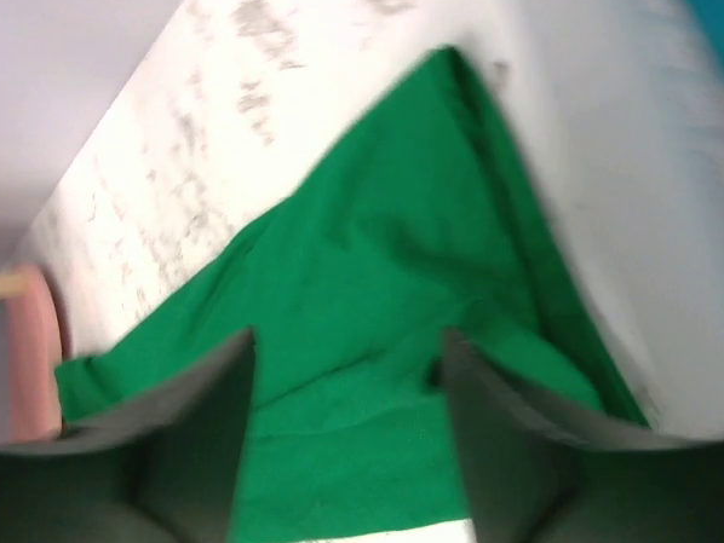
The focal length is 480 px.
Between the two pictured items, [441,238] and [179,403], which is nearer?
[179,403]

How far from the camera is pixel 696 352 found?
0.157 meters

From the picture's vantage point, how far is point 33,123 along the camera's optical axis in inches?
16.61

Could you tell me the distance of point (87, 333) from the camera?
529mm

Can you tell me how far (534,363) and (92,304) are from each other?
0.487 meters

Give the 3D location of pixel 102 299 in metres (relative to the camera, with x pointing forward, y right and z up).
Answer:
(0.488, -0.272, -0.029)

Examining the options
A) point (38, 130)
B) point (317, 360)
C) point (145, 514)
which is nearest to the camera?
point (145, 514)

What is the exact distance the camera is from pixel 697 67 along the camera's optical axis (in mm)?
149

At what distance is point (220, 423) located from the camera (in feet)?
0.357

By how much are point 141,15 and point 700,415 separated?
0.400 metres

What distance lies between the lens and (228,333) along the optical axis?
324 mm

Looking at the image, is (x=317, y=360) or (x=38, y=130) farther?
(x=38, y=130)

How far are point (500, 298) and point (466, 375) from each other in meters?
0.079

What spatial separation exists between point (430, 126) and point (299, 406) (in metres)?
0.177

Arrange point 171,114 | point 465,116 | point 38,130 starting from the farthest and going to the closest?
point 38,130 > point 171,114 > point 465,116

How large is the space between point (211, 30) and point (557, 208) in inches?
10.20

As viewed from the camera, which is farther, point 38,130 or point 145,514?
point 38,130

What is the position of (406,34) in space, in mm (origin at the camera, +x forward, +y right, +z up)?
(217, 20, 109)

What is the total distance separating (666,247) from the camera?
0.522 ft

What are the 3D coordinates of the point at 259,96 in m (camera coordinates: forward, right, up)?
(0.288, -0.062, 0.107)

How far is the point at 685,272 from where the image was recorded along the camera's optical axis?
156mm

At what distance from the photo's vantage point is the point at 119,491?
0.206 ft
